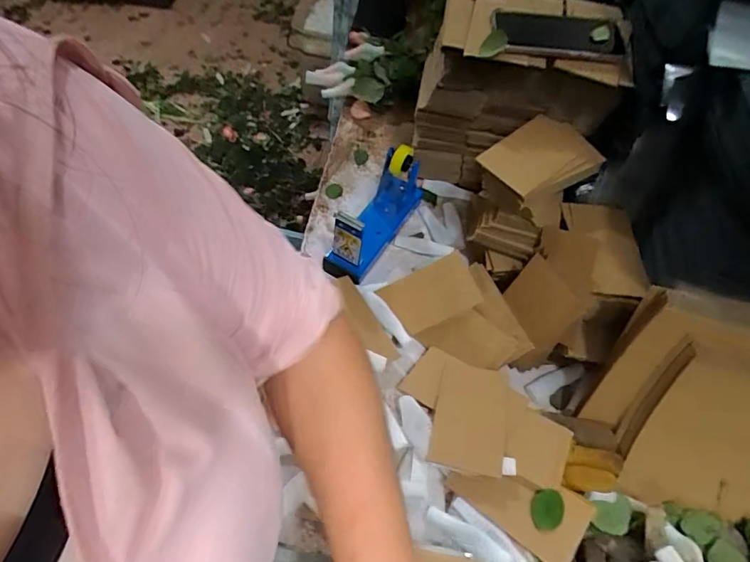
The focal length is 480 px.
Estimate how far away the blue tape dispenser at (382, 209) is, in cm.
74.0
